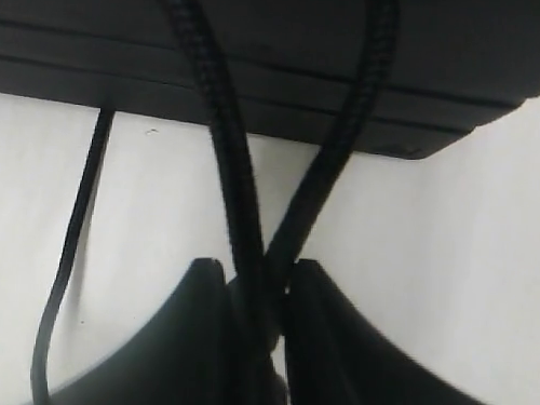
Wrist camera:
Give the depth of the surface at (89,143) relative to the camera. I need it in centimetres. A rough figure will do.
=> Around 29 cm.
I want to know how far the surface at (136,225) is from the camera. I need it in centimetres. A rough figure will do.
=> Around 29 cm.
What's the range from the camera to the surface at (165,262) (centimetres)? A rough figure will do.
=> Around 29 cm.
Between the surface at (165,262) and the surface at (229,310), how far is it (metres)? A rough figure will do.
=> Around 0.19 m.
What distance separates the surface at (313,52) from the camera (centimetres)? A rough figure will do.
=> Around 17 cm.
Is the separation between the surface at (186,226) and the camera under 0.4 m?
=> Yep.
